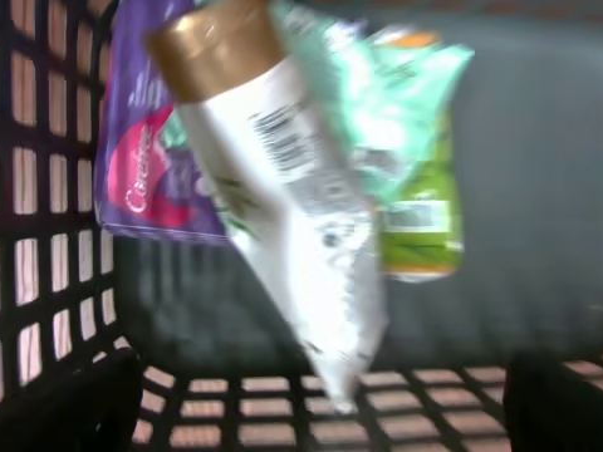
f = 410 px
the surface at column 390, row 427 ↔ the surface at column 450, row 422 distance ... 33 mm
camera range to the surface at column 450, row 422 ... 210 mm
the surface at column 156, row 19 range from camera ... 195 mm
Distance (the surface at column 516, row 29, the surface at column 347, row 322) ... 225 mm
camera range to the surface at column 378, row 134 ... 188 mm
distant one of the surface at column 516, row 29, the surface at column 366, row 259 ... the surface at column 516, row 29
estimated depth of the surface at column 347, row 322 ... 205 mm
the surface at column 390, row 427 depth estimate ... 206 mm
